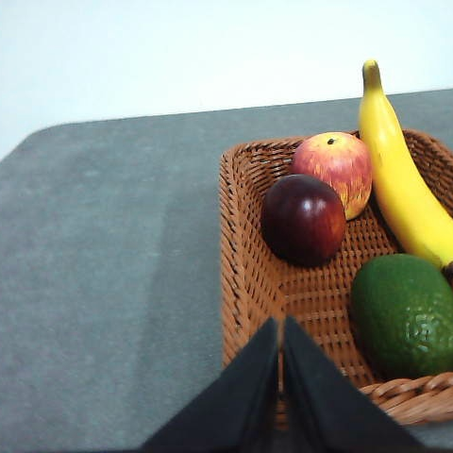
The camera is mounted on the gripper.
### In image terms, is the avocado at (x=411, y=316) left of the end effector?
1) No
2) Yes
1

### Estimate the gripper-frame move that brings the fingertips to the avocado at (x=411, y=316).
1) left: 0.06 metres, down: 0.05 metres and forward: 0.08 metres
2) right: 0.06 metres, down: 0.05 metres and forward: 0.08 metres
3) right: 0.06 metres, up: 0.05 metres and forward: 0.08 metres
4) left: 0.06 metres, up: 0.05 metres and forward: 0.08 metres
2

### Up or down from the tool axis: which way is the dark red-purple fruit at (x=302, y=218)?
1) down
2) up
1

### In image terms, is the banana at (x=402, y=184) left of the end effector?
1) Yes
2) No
2

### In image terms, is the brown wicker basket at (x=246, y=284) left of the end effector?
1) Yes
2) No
1

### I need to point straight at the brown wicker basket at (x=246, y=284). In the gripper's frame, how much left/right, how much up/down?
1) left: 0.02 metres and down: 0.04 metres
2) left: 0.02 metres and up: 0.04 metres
1

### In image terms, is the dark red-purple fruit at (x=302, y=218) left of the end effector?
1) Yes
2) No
2

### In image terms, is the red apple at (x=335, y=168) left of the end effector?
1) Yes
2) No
2

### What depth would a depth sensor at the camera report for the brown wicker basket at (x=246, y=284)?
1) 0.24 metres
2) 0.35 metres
1

